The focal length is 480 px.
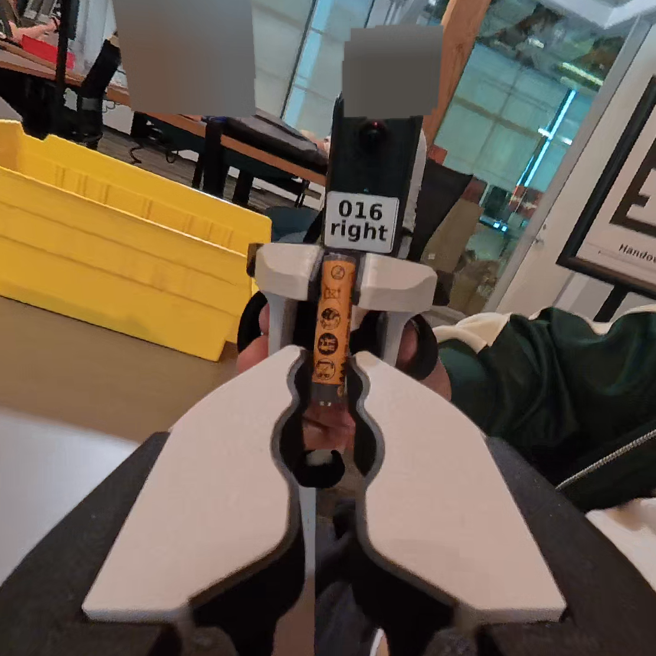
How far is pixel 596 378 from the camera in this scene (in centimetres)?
39.2

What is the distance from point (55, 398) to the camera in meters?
0.30

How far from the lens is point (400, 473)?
8.2 cm

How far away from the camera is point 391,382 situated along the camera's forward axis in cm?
10.9

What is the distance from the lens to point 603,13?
3.88m

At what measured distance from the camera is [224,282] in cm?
38.8

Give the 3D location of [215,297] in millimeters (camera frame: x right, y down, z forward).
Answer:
(-90, -18, 393)

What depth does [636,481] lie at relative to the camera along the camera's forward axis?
31.0cm

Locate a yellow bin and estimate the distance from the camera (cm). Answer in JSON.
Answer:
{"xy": [46, 221], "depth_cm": 36.9}

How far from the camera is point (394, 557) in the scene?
66 mm

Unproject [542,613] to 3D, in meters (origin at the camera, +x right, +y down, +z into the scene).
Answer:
(0.029, 0.039, 0.058)

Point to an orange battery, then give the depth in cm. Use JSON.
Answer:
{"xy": [330, 331], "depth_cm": 14.0}
